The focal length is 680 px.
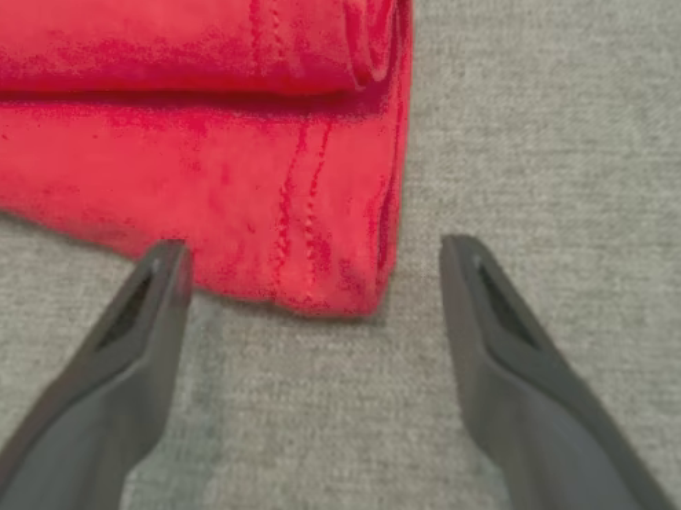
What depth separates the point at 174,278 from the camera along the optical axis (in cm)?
9.8

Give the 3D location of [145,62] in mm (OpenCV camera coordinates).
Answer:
(-38, -37, 127)

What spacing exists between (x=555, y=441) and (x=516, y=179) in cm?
5.8

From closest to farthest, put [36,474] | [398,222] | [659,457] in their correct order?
[36,474], [659,457], [398,222]

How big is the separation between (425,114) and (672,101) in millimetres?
46

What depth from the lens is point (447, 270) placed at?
0.10 meters

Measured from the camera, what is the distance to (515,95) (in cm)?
13.4

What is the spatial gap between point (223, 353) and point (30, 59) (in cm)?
7.3

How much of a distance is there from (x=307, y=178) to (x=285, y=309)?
2.4cm

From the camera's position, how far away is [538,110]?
13.2cm

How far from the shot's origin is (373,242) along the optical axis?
0.11 meters

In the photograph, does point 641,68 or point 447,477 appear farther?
point 641,68

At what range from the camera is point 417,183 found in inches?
4.91

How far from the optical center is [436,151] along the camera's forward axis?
12.8cm

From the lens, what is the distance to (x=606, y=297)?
0.362ft

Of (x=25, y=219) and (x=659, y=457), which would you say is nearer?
(x=659, y=457)

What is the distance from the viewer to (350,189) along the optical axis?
4.60 inches

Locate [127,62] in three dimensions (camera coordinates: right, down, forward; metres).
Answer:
(-0.041, -0.038, 0.127)

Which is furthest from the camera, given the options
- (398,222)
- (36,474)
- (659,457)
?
(398,222)

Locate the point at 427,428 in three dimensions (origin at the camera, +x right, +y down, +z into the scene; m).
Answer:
(0.012, 0.025, 0.102)

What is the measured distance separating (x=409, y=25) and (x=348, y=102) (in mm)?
23

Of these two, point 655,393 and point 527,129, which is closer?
point 655,393

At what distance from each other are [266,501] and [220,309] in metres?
0.03
